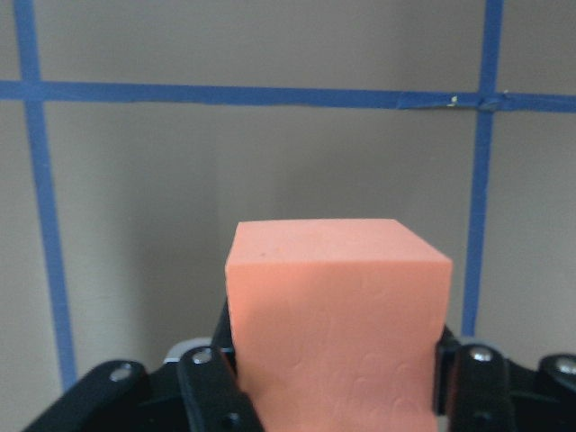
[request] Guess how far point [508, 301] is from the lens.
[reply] Looks like 259 millimeters.
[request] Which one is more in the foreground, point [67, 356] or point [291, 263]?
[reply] I'd say point [291, 263].
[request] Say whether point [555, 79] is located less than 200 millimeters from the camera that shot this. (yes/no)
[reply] no
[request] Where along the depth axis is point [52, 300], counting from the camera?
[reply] Depth: 241 millimeters.
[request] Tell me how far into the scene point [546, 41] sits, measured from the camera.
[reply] 234 millimeters or so.
